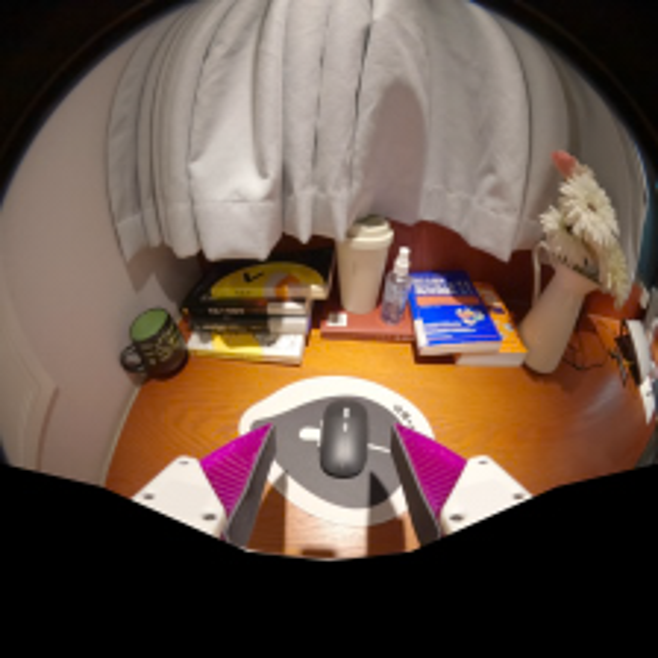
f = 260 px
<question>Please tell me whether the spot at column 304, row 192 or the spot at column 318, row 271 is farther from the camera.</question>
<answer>Seen from the camera, of the spot at column 304, row 192 and the spot at column 318, row 271 the further one is the spot at column 318, row 271.</answer>
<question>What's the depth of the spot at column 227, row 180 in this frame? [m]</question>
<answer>The distance between the lens and the spot at column 227, row 180 is 0.233 meters.</answer>
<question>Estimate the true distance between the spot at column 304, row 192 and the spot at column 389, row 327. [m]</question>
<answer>Going straight from the spot at column 304, row 192 to the spot at column 389, row 327 covers 0.266 meters.</answer>
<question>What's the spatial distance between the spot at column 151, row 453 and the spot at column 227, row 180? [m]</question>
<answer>The segment joining the spot at column 151, row 453 and the spot at column 227, row 180 has a length of 0.389 meters.</answer>
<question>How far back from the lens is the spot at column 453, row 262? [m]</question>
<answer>From where the picture was taken, the spot at column 453, row 262 is about 0.501 meters away.</answer>
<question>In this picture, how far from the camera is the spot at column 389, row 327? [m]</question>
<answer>The camera is separated from the spot at column 389, row 327 by 0.437 meters.</answer>
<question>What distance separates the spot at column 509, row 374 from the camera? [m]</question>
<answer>Measured from the camera, the spot at column 509, row 374 is 0.375 meters away.</answer>
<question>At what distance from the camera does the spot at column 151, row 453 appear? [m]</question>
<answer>In camera coordinates, the spot at column 151, row 453 has a depth of 0.279 meters.</answer>
